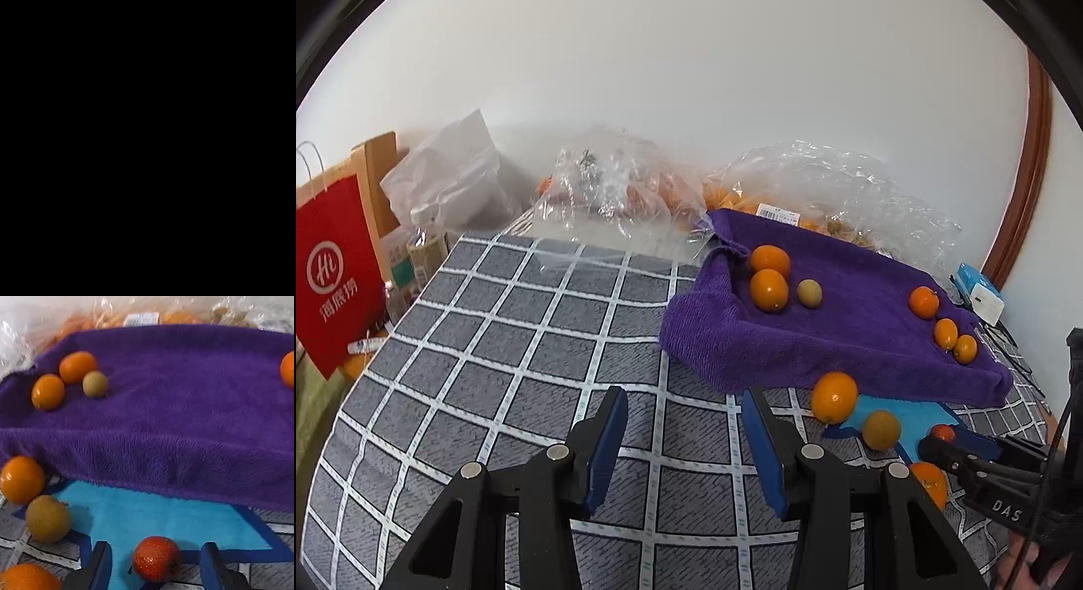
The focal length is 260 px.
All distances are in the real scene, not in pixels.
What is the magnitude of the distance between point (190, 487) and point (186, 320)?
0.267 meters

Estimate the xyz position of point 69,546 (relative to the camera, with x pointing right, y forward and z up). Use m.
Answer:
(-0.044, 0.136, -0.058)

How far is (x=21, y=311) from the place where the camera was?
35.6 cm

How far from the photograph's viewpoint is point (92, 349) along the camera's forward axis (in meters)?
0.314

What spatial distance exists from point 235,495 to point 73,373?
19.8cm

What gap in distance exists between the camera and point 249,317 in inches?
11.22

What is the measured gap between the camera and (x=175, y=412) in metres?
0.205

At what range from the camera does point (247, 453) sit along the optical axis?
0.119 metres

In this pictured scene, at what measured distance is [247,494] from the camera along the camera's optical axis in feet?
0.433

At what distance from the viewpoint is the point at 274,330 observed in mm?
250

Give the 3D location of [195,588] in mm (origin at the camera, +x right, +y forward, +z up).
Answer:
(23, 109, -69)

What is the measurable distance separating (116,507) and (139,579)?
48 millimetres

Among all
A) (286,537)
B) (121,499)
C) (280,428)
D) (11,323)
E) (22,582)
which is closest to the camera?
(22,582)

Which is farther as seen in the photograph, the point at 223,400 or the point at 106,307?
the point at 106,307

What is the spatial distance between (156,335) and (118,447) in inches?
7.96

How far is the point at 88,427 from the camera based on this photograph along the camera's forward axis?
208 mm

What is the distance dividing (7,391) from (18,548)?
0.517 feet

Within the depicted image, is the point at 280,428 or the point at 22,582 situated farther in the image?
the point at 280,428

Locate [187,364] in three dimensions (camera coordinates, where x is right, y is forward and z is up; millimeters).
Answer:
(42, 268, 85)

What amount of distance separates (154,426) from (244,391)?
90 mm

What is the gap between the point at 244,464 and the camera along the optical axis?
122 mm

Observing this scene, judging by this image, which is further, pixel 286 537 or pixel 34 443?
pixel 34 443

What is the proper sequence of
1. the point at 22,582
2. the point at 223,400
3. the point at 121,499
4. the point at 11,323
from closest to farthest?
the point at 22,582 < the point at 121,499 < the point at 223,400 < the point at 11,323
